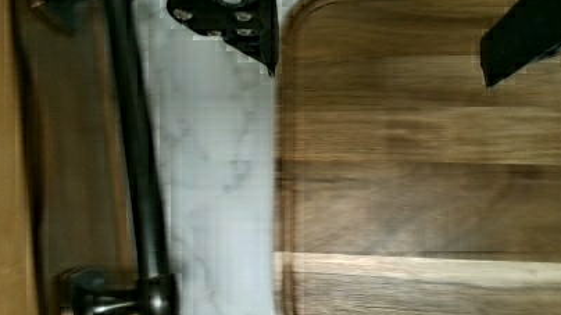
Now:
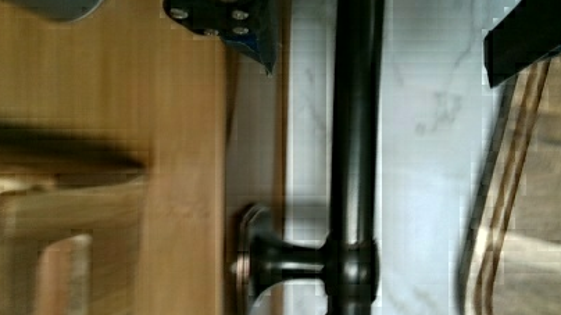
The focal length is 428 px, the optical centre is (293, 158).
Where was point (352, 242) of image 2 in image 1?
[151, 277]
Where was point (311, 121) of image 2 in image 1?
hidden
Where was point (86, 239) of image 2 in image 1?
out of view
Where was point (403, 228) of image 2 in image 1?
[228, 267]
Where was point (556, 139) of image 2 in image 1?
[311, 178]
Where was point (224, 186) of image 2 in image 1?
[32, 250]
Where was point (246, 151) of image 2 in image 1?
[63, 227]
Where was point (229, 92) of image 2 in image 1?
[31, 187]
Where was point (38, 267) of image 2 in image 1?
out of view
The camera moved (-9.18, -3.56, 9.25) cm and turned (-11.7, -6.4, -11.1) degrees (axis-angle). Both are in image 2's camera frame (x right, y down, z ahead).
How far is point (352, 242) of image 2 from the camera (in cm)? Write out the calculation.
Same point in image 1: (151, 277)
Lens distortion: small
With the camera's turn undone = (151, 277) rotated by (11.7, 6.4, 11.1) degrees = (195, 162)
Shift in x = 195 - 352 = -157 px
Pixels from centre = 195 - 293 = -98 px
Depth = (focal length × move right - pixels from centre × move ahead) / shift = (428 × (-9.18) - (-98) × 9.25) / (-157) = (-3929.04 - (-906.5)) / (-157) = -3022.54 / (-157) = 19.3 cm
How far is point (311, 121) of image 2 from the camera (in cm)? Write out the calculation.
Same point in image 1: hidden, so can't triangulate
Depth by eye ≈ 27.2 cm
